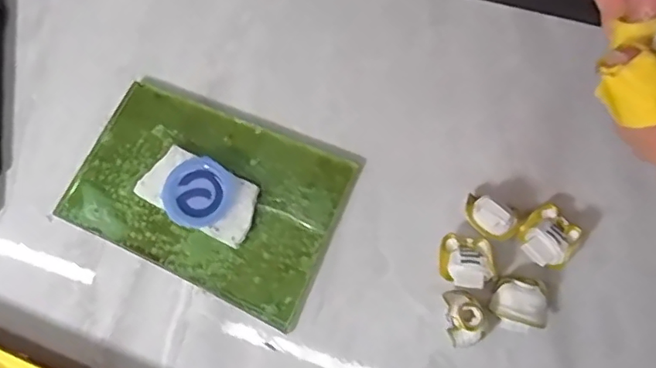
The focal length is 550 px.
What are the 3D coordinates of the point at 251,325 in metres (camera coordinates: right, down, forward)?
(-0.029, 0.054, 0.208)

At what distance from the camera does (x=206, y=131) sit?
0.223 m

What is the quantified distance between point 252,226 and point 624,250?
139mm

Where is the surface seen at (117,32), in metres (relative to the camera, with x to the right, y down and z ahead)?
(-0.093, -0.067, 0.242)

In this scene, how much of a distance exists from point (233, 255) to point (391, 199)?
6.5cm

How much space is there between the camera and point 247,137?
0.220 metres

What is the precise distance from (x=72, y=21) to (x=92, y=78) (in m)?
0.031

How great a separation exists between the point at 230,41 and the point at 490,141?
116mm

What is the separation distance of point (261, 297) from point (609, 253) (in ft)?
0.428

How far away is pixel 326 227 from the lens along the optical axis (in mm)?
211

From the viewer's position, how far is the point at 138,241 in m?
0.217

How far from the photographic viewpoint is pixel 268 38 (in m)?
0.232

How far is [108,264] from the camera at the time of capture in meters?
0.219

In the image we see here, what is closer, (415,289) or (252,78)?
(415,289)

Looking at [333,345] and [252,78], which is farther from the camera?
[252,78]

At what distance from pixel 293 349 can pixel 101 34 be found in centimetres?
15.9

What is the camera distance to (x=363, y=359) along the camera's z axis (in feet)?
0.662

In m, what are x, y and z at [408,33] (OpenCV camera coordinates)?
(0.033, -0.063, 0.229)

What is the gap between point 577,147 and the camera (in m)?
0.209

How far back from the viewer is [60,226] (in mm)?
224
